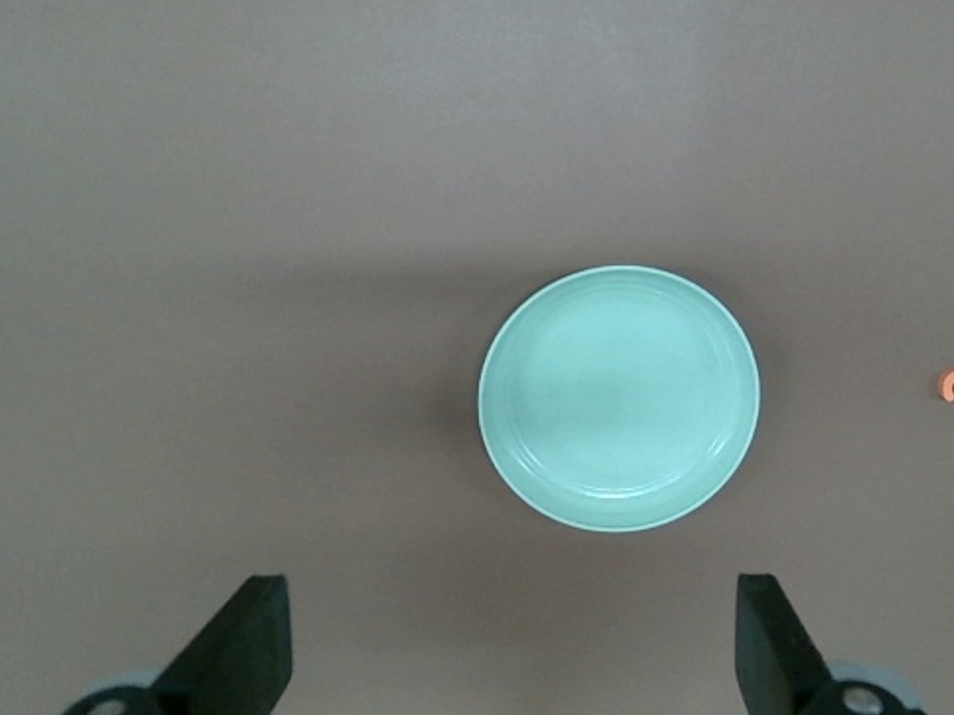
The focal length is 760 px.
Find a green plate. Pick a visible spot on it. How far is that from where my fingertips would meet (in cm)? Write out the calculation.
Where the fingertips would meet: at (515, 591), depth: about 16.4 cm
Green plate: at (620, 389), depth: about 54.9 cm
Ahead = object depth - fingertip depth = 54.9 - 16.4 = 38.5 cm
Right of the fingertips: about 5.2 cm
Down from the fingertips: about -0.1 cm
Straight-line distance = sqrt(ahead^2 + right^2 + down^2) = sqrt(38.5^2 + 5.2^2 + (-0.1)^2) = 38.8 cm
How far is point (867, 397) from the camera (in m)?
0.565
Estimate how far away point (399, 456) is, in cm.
55.7
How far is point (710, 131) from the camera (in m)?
0.518
